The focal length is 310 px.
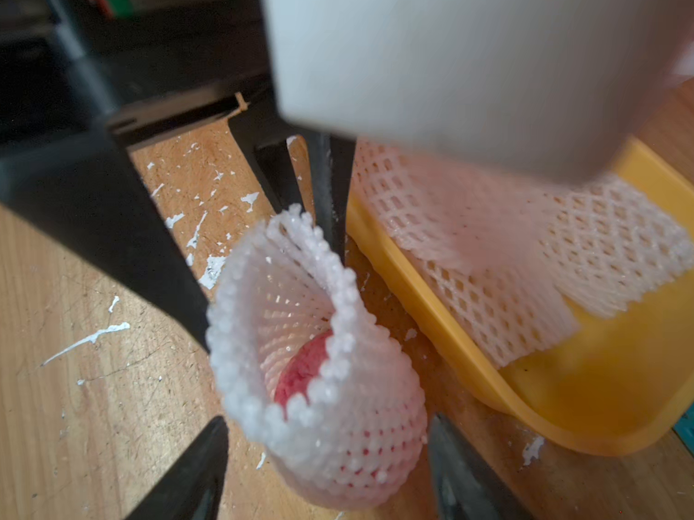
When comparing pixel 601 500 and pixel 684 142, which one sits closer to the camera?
pixel 601 500

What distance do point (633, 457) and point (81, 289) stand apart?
35.5cm

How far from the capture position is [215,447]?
0.266 feet

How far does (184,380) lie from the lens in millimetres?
182

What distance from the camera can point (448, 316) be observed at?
5.63 inches

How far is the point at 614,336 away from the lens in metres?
0.21

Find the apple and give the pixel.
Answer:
(304, 372)

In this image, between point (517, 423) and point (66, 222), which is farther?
point (517, 423)

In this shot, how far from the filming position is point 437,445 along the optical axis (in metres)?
0.09

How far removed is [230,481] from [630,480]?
229 mm

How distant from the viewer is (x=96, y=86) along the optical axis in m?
0.06

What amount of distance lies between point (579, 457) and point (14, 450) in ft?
1.06

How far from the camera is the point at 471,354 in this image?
0.14 metres

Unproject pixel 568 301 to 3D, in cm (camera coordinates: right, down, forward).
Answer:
(14.6, 2.6, 21.4)

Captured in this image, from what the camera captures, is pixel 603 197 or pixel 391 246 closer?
pixel 391 246

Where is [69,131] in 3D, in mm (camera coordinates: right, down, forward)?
(-56, -24, 59)

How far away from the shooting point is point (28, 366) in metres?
0.17

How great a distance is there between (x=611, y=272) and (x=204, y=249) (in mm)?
257
